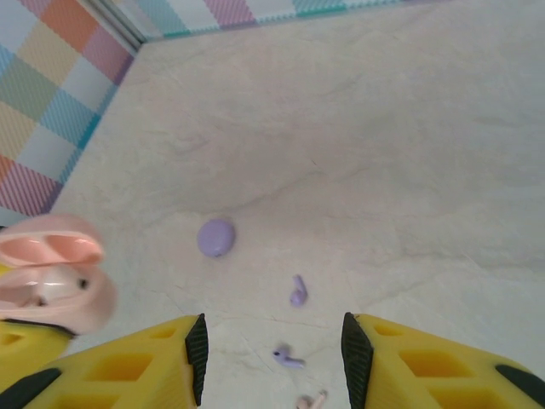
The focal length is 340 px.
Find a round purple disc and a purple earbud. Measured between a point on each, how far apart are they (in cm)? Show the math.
Round purple disc: pixel (216, 233), depth ~ 41.9 cm
Purple earbud: pixel (281, 355), depth ~ 33.7 cm
Offset across the image ~ 14.0 cm
Depth offset = 41.9 - 33.7 = 8.2 cm
Total distance = sqrt(offset across the image**2 + depth offset**2) = sqrt(14.0**2 + 8.2**2) = 16.2 cm
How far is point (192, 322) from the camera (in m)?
0.08
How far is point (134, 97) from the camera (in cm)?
67.9
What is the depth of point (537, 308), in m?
0.27
